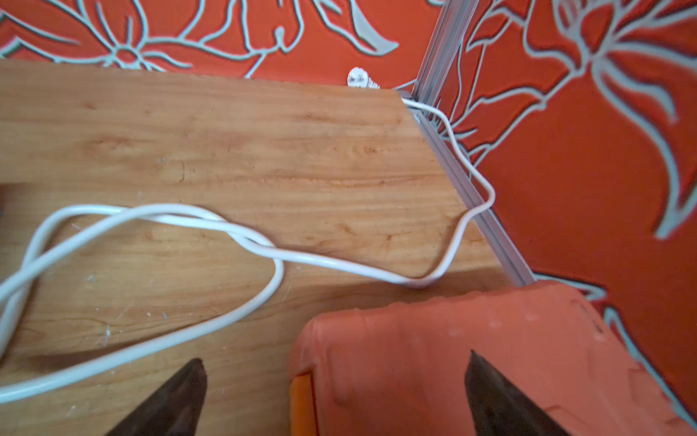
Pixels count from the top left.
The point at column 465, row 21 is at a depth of 40.4 cm.
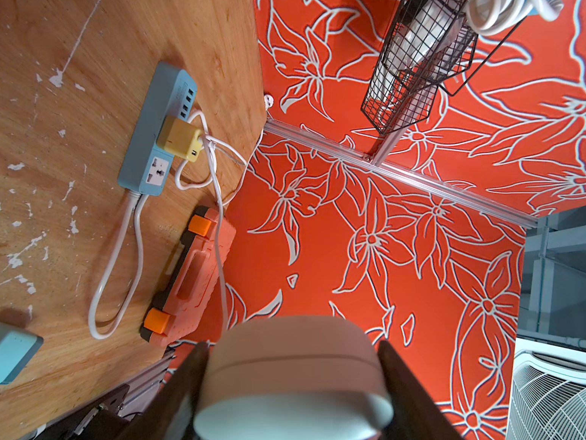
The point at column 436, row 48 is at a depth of 30.7 cm.
